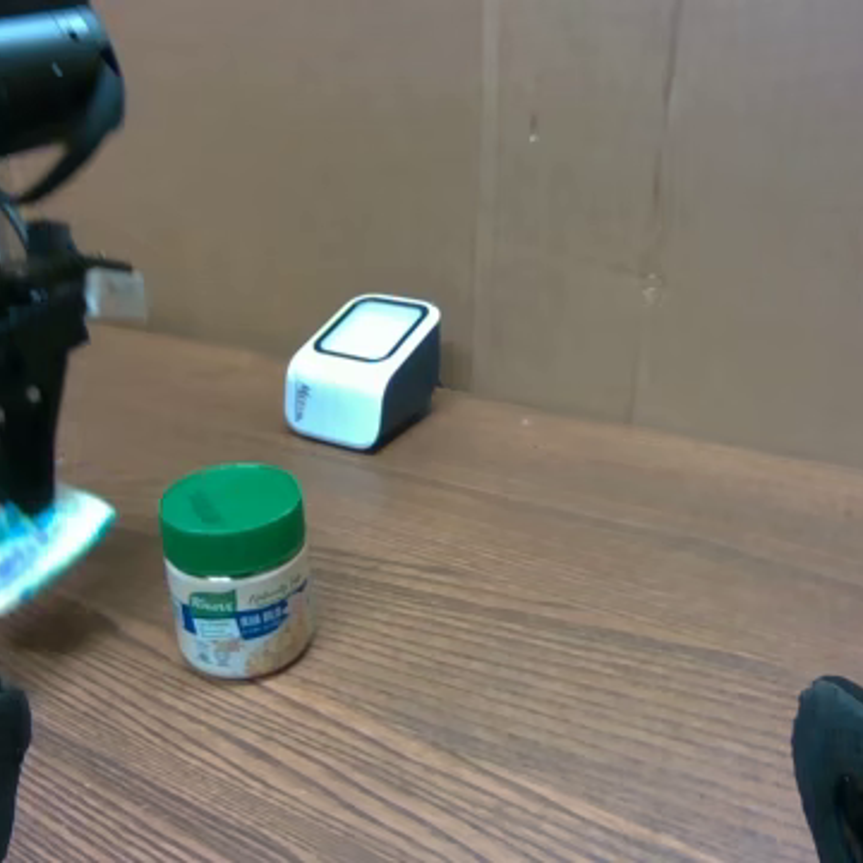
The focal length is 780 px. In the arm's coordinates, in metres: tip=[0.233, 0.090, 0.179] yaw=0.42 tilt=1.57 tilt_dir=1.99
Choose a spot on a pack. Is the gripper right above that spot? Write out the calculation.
Pack: pixel (22, 557)
Going straight down, the gripper lands: below the image
Offset right in the image ≈ -0.184 m
Offset up in the image ≈ 0.226 m
Image right, in the arm's axes = (cos(yaw), sin(yaw)) = (cos(0.42), sin(0.42)) = (0.913, 0.408)
Image up, in the arm's axes = (-sin(yaw), cos(yaw)) = (-0.408, 0.913)
Move = offset right · image right + offset up · image up = -0.184 · (0.913, 0.408) + 0.226 · (-0.408, 0.913) = (-0.260, 0.131) m
Goal = tip + move = (0.233, 0.090) + (-0.260, 0.131) = (-0.027, 0.221) m
Length of the move = √((-0.260)² + 0.131²) = 0.291 m
Lined up (within 0.02 m)? 0.291 ≥ 0.02, so no
